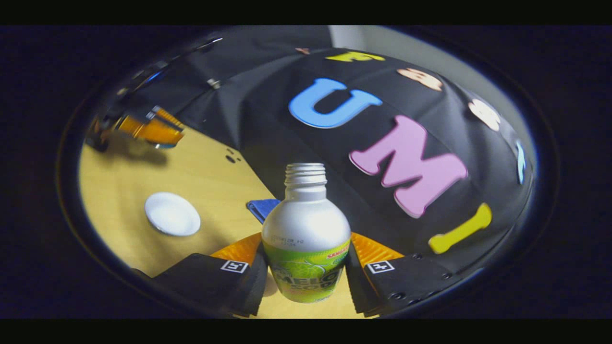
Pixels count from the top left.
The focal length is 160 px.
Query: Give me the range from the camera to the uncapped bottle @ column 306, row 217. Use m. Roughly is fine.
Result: 0.09 m
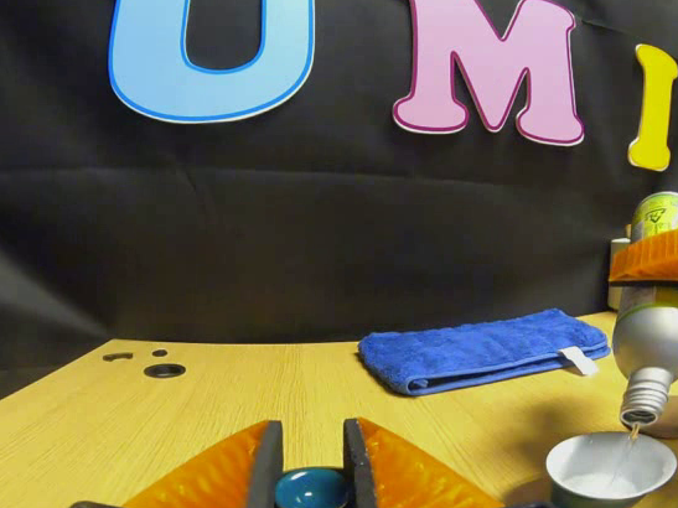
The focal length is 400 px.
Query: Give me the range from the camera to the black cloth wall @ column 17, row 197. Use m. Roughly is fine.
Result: 0.44 m
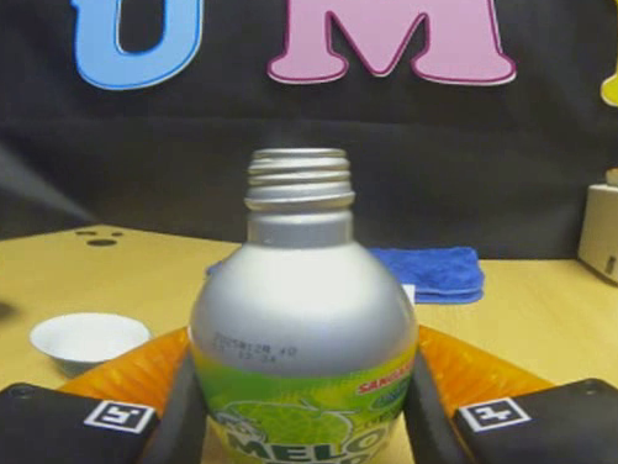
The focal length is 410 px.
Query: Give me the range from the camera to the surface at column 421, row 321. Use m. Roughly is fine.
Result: 0.39 m
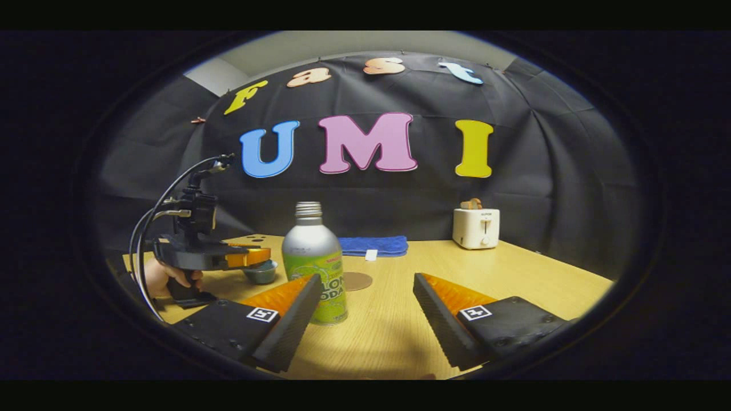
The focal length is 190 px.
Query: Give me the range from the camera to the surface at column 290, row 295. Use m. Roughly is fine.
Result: 0.11 m
